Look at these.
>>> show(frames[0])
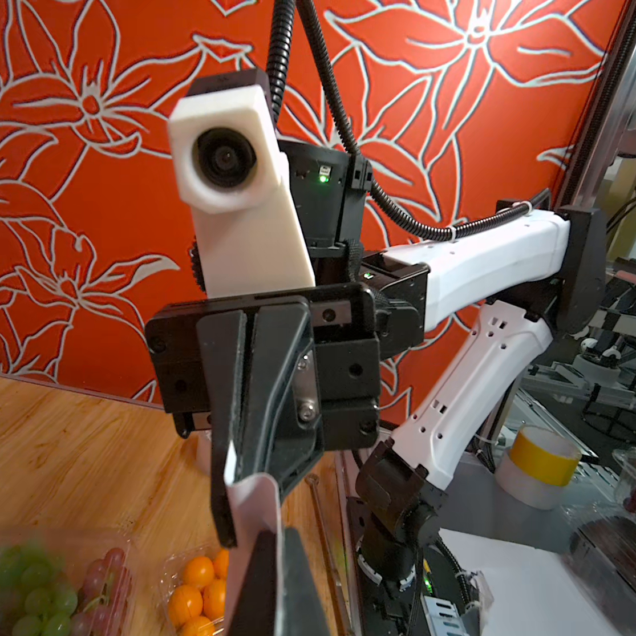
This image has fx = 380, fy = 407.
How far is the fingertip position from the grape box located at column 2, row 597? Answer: 326 mm
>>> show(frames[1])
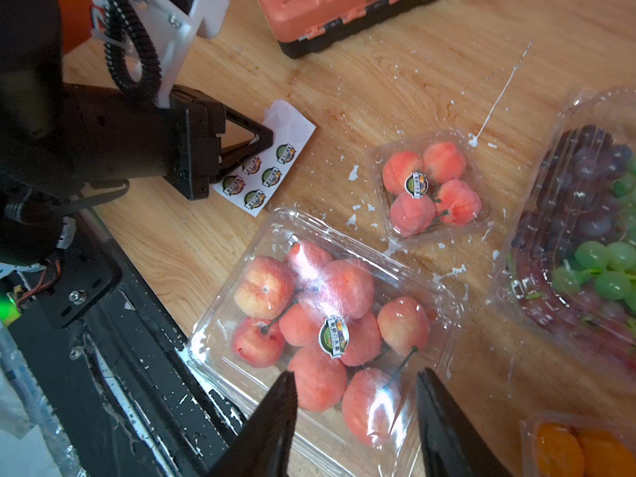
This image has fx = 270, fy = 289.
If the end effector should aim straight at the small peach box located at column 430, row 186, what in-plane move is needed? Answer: 66 mm right, then 13 mm up
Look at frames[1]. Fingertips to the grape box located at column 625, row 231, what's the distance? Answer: 229 mm
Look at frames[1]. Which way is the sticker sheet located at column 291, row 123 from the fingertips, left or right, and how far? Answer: 85 mm left
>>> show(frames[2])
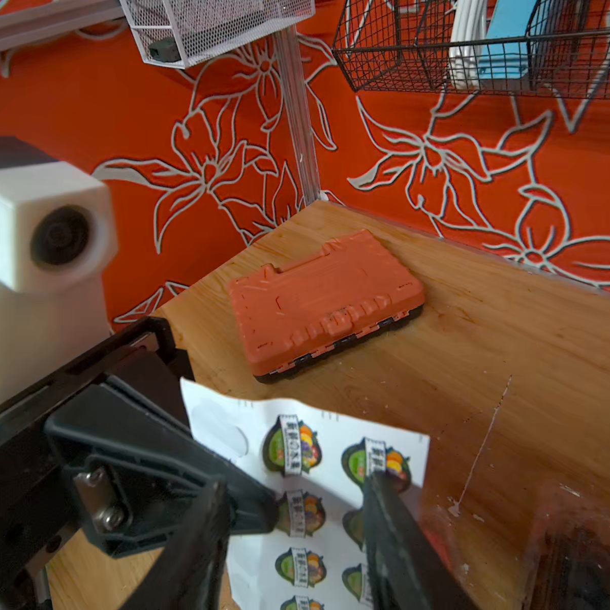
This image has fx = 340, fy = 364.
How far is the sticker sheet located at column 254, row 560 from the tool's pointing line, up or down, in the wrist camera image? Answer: 43 mm down
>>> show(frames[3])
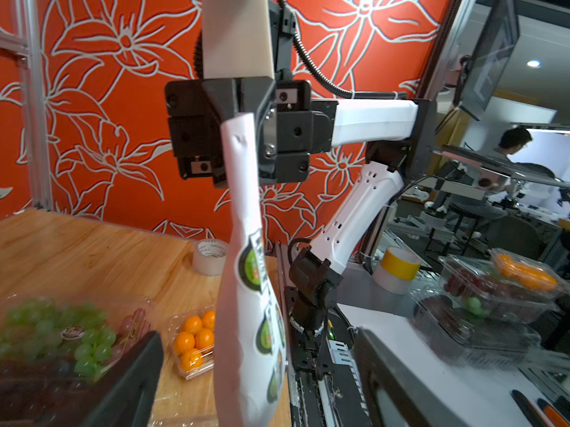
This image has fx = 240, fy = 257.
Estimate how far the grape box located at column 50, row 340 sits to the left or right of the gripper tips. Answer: 245 mm left
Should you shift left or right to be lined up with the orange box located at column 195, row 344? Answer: left
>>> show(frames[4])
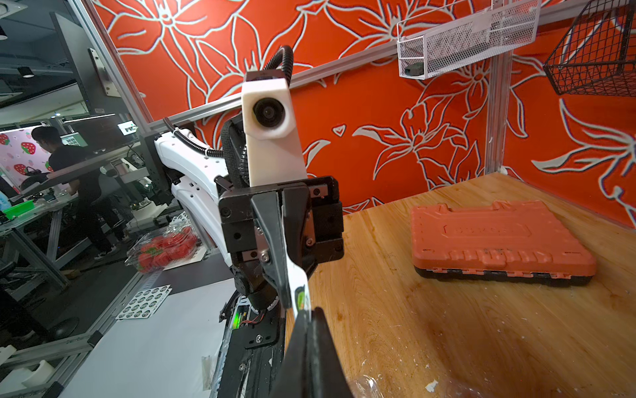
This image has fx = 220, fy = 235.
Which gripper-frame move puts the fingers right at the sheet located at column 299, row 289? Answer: 7 mm left, then 3 mm up, then 13 mm forward
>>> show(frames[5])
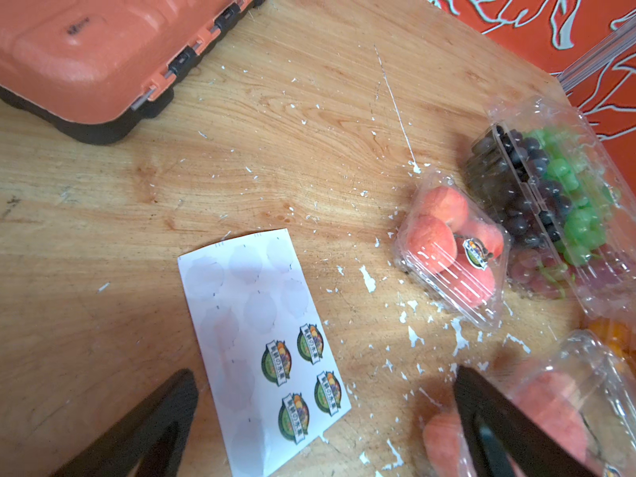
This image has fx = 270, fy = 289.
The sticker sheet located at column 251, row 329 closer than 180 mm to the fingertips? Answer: yes
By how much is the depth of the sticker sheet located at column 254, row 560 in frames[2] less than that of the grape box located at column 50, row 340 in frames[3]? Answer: 166 mm
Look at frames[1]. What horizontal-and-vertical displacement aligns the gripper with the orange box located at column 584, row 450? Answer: 157 mm right, then 122 mm down
